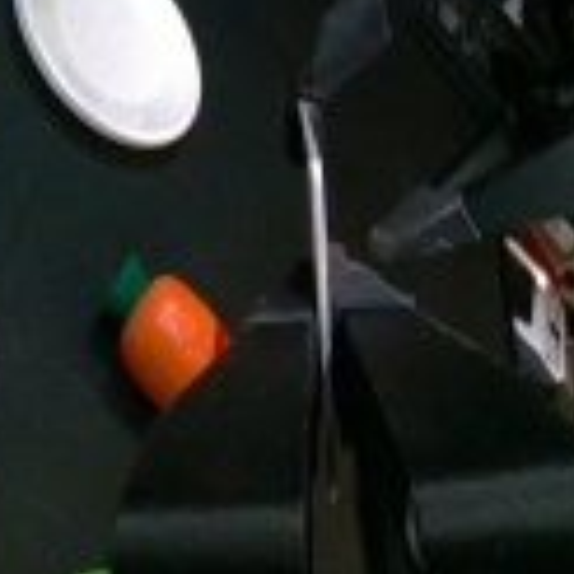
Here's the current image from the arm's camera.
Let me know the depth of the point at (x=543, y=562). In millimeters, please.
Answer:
73 millimeters.
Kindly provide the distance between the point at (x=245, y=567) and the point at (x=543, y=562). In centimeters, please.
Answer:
2.9 centimeters.
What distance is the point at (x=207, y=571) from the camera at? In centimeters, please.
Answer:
7.3 centimeters.
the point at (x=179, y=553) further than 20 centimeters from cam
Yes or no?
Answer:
No.
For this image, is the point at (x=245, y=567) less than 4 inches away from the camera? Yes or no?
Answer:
Yes.
